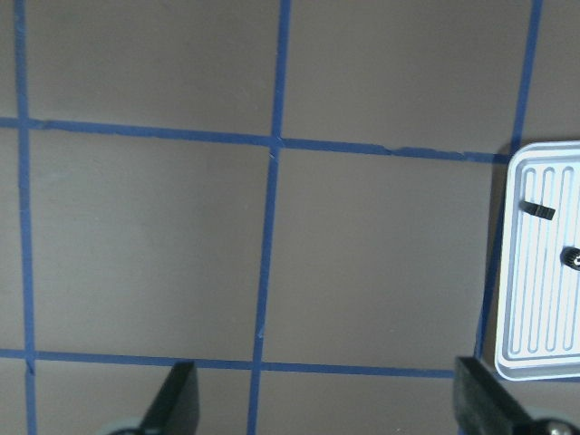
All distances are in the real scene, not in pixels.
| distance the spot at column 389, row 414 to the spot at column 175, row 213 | 324 mm. |
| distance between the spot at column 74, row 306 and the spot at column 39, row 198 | 116 mm. |
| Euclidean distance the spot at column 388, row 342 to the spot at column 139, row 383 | 273 mm. |
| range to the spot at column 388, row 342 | 457 mm. |
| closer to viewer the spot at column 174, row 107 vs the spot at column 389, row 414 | The spot at column 174, row 107. |
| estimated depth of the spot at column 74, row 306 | 435 mm. |
